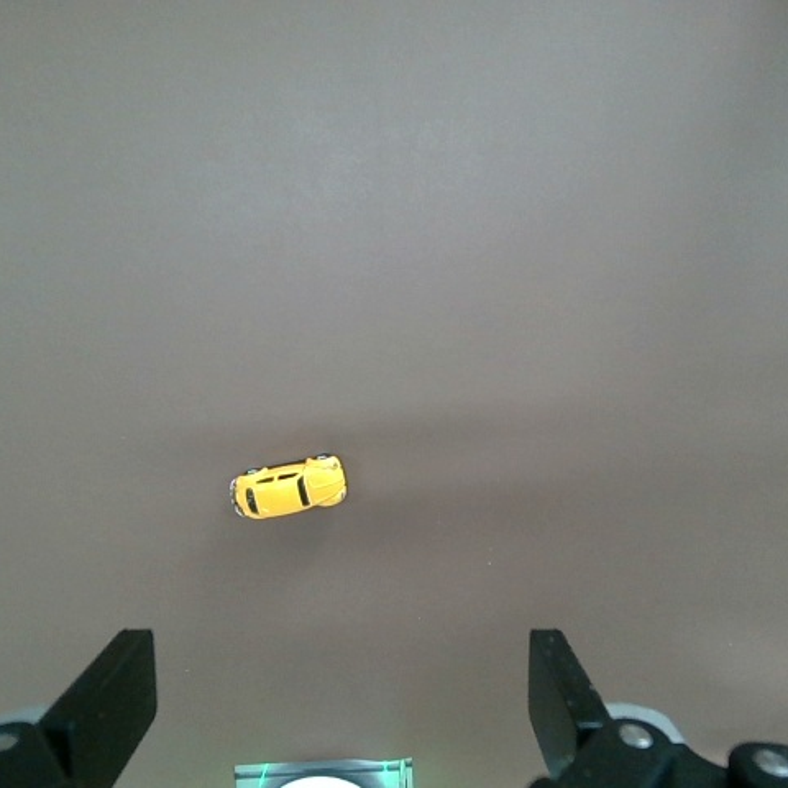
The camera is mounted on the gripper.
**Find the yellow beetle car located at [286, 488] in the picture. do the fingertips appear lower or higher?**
The fingertips are lower in the picture.

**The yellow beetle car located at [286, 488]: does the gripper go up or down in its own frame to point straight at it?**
In the end effector's frame, pointing straight at the yellow beetle car located at [286, 488] requires the gripper to move down.

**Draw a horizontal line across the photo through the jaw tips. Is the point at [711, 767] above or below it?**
The point at [711, 767] appears below the jaw tips in the photo.

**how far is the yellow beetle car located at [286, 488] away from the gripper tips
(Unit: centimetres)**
The yellow beetle car located at [286, 488] sits 44.3 cm from the gripper's fingertips.

